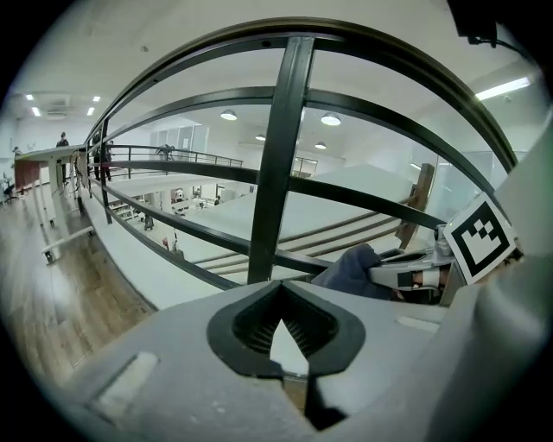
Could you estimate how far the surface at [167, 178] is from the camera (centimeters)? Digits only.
323.2

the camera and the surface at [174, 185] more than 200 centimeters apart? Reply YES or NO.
YES

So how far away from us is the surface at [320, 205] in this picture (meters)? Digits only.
1.677

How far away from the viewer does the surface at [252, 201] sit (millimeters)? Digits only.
1871

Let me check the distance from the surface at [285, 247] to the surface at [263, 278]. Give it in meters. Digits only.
1.648

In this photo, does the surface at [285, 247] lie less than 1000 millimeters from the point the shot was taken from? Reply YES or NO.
NO

